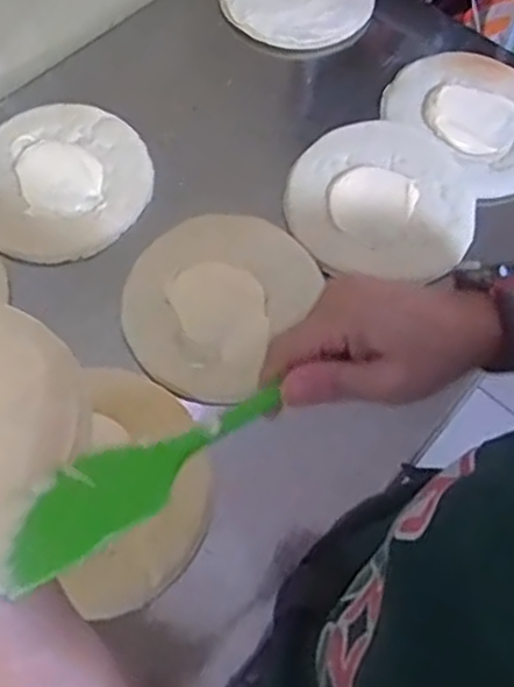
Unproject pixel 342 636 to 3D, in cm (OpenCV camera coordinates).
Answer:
(3.6, 12.1, 36.5)

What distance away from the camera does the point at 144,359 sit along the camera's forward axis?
0.728 metres

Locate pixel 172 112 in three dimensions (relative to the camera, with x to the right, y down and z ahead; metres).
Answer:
(-0.108, -0.294, 0.918)

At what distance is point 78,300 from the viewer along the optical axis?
2.457 ft

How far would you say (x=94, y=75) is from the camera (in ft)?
2.929

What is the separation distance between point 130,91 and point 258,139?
0.174 m

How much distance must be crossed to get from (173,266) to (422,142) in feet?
1.032

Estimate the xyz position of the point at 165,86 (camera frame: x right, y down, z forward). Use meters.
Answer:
(-0.116, -0.326, 0.909)

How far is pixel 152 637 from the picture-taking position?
2.769 ft

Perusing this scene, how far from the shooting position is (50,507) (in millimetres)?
328

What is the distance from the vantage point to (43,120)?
2.689 ft

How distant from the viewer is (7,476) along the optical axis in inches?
13.43

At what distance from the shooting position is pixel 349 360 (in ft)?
1.294

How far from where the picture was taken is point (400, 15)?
970mm

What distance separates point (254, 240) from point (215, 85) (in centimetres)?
26.6

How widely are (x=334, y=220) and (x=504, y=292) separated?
0.405m

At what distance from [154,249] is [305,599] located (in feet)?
1.250

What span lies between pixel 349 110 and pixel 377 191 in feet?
0.563
